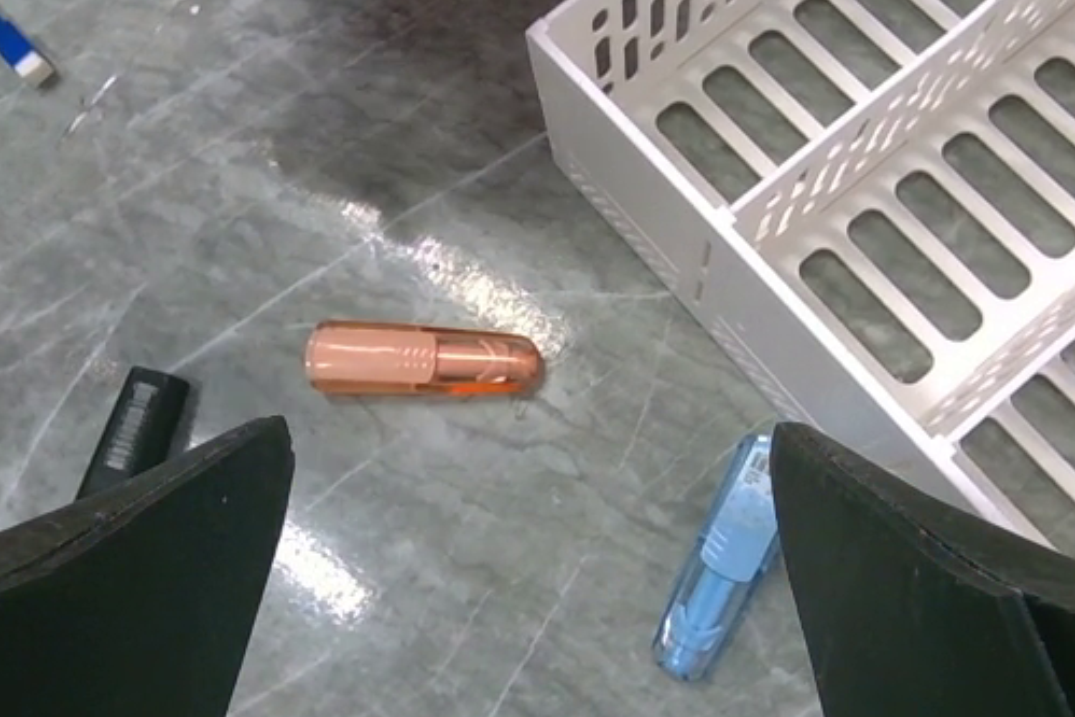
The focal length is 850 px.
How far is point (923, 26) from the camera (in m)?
0.329
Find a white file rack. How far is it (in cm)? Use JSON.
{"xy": [927, 147], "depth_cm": 31.3}
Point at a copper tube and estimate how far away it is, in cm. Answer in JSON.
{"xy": [425, 360], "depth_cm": 30.5}
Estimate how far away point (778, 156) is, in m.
0.323
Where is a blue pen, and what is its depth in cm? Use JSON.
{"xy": [716, 554], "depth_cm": 28.0}
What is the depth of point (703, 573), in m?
0.280
